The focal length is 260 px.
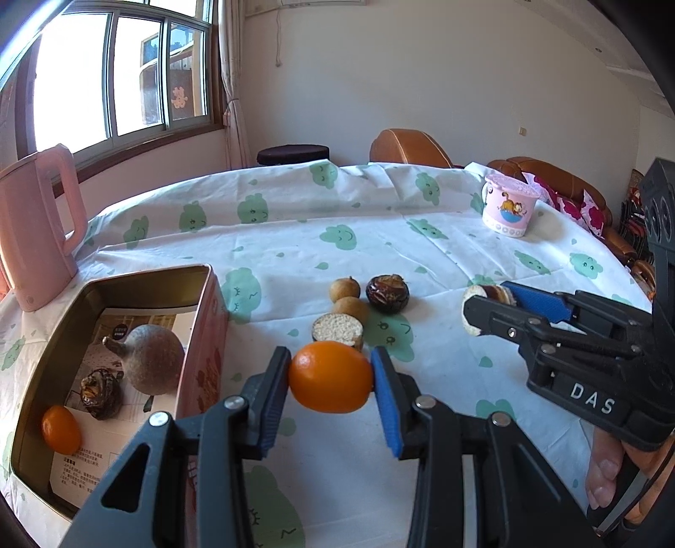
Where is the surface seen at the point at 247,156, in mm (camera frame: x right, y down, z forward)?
(-757, -1210, 2050)

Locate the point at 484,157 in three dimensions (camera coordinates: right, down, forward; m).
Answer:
(1.570, -1.344, 2.040)

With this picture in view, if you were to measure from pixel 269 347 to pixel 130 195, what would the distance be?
142.5 centimetres

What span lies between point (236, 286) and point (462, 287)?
0.220m

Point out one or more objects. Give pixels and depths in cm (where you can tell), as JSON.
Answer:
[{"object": "dark stool", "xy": [293, 154], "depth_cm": 176.8}, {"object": "brown round fruit", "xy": [150, 363], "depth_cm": 12.0}, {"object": "small orange", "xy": [60, 427]}, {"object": "dark fruit", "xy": [99, 392]}, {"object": "pink tin", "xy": [203, 337], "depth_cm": 14.1}]

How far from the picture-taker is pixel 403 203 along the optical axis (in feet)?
1.243

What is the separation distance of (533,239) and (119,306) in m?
0.595

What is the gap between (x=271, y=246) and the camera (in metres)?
0.292

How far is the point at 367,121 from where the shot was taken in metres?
2.002

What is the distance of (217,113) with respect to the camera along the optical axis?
1.684 metres

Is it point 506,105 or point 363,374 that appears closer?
point 363,374

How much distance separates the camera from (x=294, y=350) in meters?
0.180

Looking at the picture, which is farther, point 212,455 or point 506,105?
point 506,105

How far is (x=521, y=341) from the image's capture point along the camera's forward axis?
9.9 centimetres

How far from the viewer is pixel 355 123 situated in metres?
2.025

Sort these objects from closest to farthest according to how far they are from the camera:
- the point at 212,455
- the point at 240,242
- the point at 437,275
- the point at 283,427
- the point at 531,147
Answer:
the point at 212,455 < the point at 283,427 < the point at 437,275 < the point at 240,242 < the point at 531,147

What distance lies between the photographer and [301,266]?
261 millimetres

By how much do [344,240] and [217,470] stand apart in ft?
0.930
